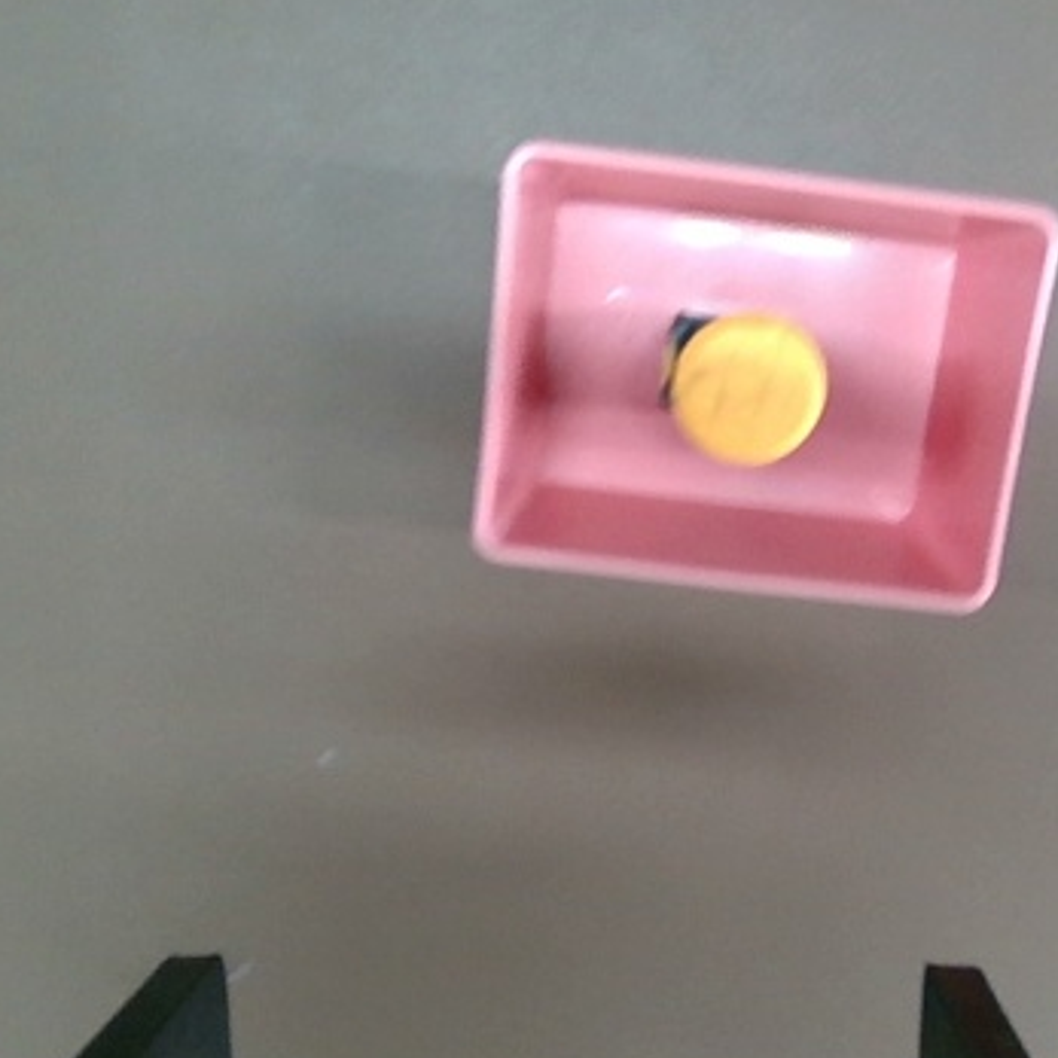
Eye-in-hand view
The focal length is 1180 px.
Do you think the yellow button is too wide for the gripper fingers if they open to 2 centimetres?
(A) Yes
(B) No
A

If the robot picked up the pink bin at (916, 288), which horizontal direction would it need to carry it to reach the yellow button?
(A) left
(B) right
A

